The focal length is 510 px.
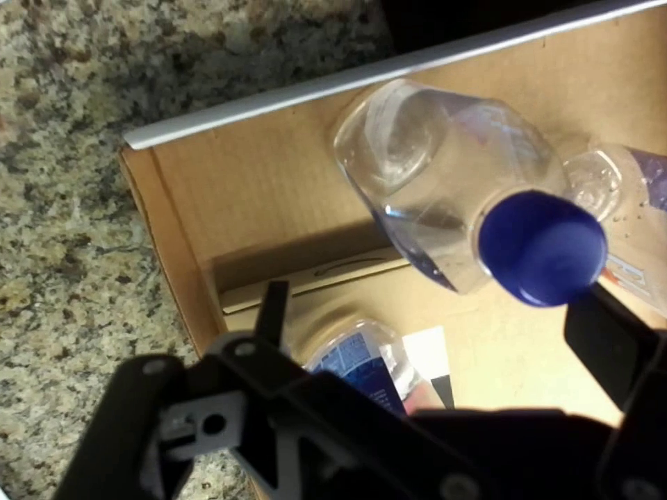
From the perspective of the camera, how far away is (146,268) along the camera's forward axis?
1.019 ft

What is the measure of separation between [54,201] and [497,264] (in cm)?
25.3

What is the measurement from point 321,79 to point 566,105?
15.3cm

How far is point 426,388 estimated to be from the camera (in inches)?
12.07

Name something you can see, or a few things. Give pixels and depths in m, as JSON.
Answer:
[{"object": "blue cap", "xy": [542, 246], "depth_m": 0.133}, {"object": "labelled bottle", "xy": [362, 369], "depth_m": 0.261}, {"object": "shallow cardboard tray", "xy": [279, 159], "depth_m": 0.295}]

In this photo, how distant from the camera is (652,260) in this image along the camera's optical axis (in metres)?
0.227

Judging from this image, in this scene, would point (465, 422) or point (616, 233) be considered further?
point (616, 233)

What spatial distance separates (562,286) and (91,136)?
0.252 m

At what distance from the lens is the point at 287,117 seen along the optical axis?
28.7 cm

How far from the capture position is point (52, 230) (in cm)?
29.5

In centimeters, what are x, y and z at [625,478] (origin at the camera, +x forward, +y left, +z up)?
(7.1, -4.1, -3.2)

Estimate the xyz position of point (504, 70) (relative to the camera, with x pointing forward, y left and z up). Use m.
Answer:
(0.294, -0.099, 0.104)

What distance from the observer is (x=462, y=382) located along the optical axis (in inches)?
13.48

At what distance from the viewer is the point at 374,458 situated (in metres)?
0.076

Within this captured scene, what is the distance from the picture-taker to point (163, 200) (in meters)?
0.285

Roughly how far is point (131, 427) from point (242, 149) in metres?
0.219

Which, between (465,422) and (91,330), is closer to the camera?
(465,422)

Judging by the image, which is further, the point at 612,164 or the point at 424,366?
the point at 424,366
